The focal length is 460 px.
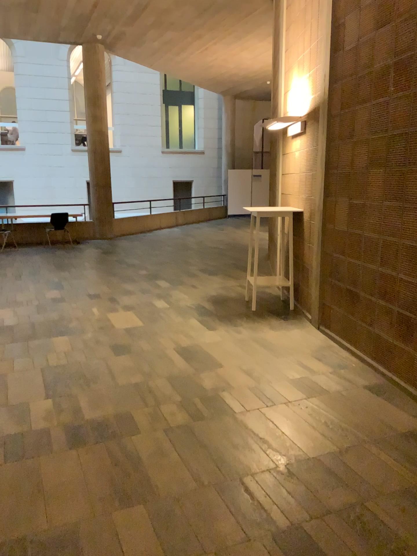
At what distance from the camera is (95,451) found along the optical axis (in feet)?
8.52

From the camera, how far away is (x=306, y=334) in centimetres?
459

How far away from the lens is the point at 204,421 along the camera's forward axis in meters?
2.94

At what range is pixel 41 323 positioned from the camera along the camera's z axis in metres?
4.90

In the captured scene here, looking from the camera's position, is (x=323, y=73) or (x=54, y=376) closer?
(x=54, y=376)

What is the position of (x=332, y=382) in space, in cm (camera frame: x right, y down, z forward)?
(93, 80, 349)

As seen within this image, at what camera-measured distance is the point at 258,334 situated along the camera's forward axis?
457 centimetres

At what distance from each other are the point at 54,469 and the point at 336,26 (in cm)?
407

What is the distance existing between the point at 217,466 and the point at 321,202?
290 cm

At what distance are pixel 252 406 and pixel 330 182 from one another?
2.29 metres

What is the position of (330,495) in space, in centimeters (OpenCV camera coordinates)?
(58, 106, 224)

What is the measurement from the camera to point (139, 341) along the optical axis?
4383 mm

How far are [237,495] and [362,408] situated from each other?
123cm

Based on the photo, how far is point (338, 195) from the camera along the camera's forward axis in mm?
4172

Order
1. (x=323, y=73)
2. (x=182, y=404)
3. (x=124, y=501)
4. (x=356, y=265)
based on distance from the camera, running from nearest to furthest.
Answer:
(x=124, y=501)
(x=182, y=404)
(x=356, y=265)
(x=323, y=73)

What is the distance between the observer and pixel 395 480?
7.75ft

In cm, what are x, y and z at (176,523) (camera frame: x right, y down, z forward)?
(-15, 110, 206)

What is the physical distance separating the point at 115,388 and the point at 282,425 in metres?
1.25

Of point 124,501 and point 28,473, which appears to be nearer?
point 124,501

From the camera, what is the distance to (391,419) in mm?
2941

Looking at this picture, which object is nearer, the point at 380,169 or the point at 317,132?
the point at 380,169

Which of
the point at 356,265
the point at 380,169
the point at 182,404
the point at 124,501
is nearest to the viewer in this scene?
the point at 124,501

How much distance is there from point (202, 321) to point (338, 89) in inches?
102
